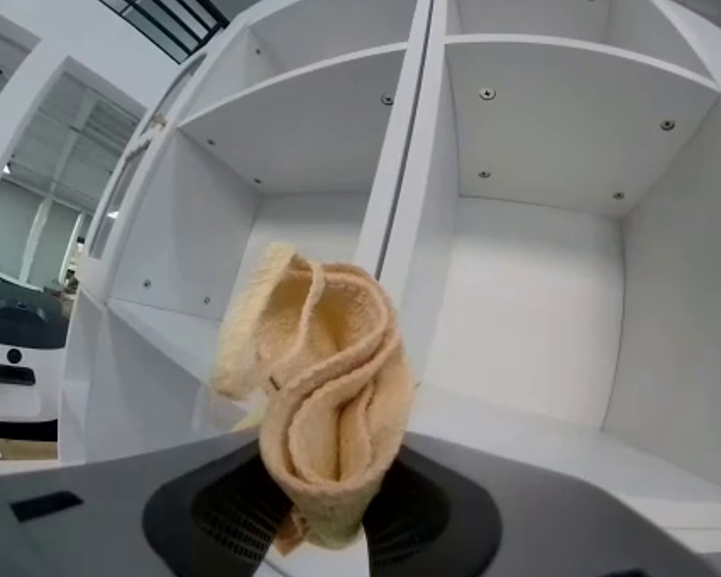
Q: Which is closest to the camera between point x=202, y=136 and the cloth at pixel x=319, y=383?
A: the cloth at pixel x=319, y=383
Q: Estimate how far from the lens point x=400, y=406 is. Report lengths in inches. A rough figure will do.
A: 3 inches
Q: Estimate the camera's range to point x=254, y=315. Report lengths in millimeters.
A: 73 millimeters
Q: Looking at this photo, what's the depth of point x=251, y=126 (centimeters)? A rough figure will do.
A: 32 centimeters
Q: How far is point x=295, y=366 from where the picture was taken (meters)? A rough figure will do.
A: 0.07 meters
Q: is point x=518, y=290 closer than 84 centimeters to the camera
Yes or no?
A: yes
